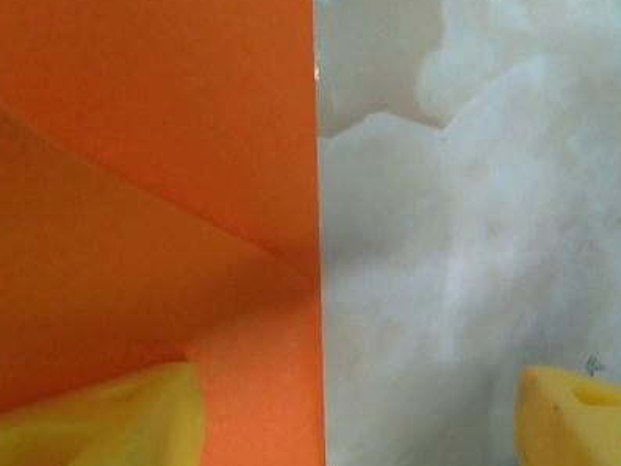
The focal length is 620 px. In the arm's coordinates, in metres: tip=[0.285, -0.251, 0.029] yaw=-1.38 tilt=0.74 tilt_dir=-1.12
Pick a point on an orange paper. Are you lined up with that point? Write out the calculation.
Orange paper: at (89, 160)
Where the gripper would land if lowered vertically: (301, 353)
Error right in the picture ≈ -0.030 m
Error up in the picture ≈ 0.039 m
Picture right, in the arm's axes = (cos(yaw), sin(yaw)) = (cos(-1.38), sin(-1.38)) = (0.190, -0.982)
Picture up, in the arm's axes = (-sin(yaw), cos(yaw)) = (0.982, 0.190)
Move = error right × picture right + error up × picture up = -0.030 × (0.190, -0.982) + 0.039 × (0.982, 0.190) = (0.033, 0.037) m
Goal = tip + move = (0.285, -0.251) + (0.033, 0.037) = (0.318, -0.214) m
Length of the move = √(0.033² + 0.037²) = 0.050 m
Lined up (within 0.02 m)? 0.050 ≥ 0.02, so no
